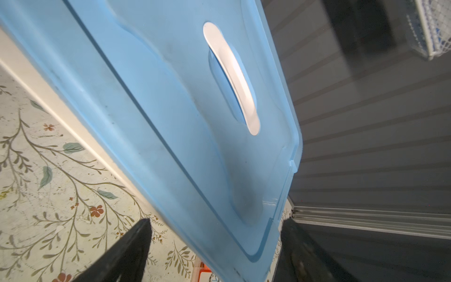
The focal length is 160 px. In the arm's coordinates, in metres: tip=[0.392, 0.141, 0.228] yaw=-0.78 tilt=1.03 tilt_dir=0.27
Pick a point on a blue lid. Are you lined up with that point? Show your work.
Blue lid: pixel (126, 59)
Where the gripper would land if lowered vertically: (126, 212)
Offset right in the picture ≈ -0.063 m
Offset up in the picture ≈ 0.080 m
Picture right, in the arm's axes = (cos(yaw), sin(yaw)) = (cos(-0.78), sin(-0.78)) = (0.711, -0.703)
Picture up, in the arm's axes = (-sin(yaw), cos(yaw)) = (0.703, 0.711)
Move = offset right × picture right + offset up × picture up = -0.063 × (0.711, -0.703) + 0.080 × (0.703, 0.711) = (0.011, 0.101) m
Target = tip + move = (0.392, 0.141) + (0.011, 0.101) = (0.403, 0.242) m
Length of the move = √(0.011² + 0.101²) = 0.102 m
Lined up (within 0.02 m)? 0.102 ≥ 0.02, so no
